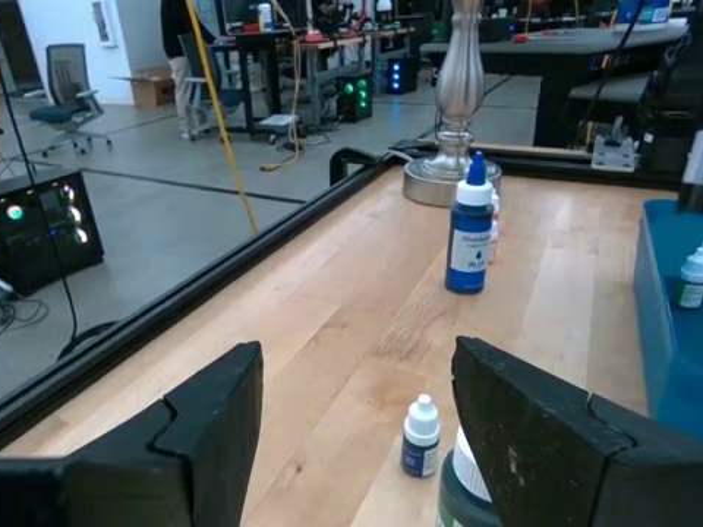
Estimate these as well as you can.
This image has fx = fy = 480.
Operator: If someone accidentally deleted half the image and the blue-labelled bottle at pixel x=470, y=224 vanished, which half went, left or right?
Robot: right
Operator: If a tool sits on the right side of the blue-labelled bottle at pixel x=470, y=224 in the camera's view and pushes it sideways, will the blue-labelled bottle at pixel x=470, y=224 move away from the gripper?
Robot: no
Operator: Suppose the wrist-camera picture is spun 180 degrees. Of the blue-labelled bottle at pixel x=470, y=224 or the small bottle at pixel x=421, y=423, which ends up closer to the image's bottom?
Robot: the blue-labelled bottle
